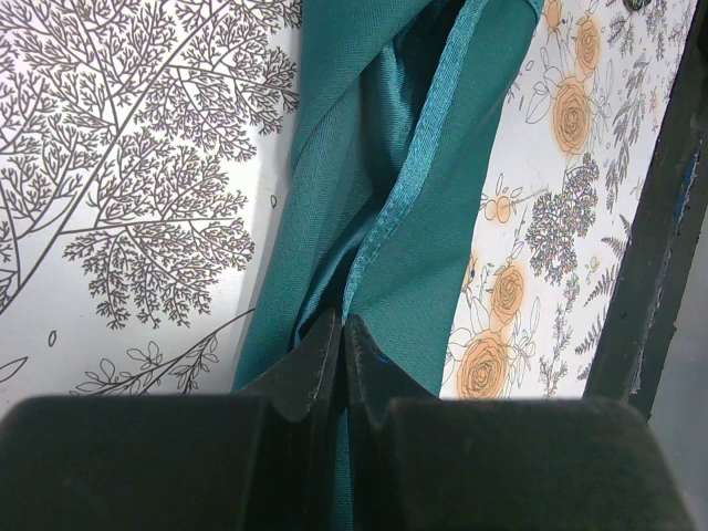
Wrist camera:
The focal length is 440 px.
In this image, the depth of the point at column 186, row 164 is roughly 12.1 centimetres.
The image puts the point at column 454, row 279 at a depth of 17.3 centimetres.
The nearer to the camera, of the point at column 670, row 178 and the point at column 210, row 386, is the point at column 210, row 386.
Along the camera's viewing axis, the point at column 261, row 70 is 13.1 centimetres out.
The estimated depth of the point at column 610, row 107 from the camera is 26.1 centimetres.
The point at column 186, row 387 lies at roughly 12.8 centimetres from the camera.
